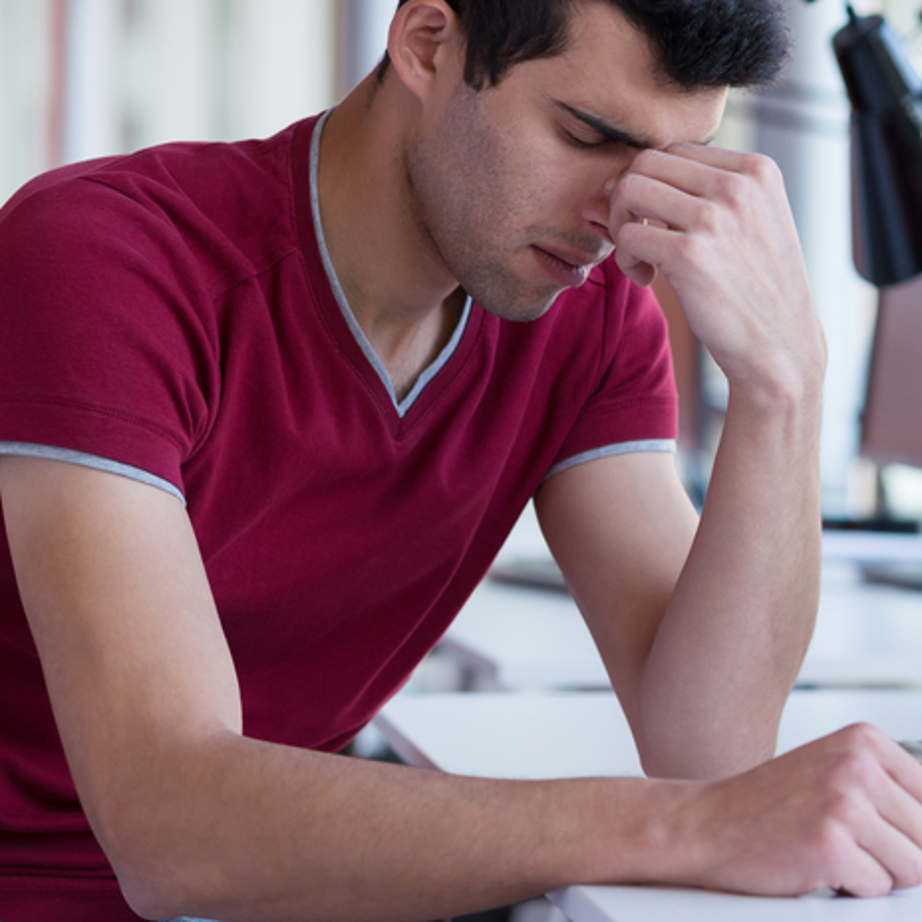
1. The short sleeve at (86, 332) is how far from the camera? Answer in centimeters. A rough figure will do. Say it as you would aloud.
One hundred fifty-two centimetres
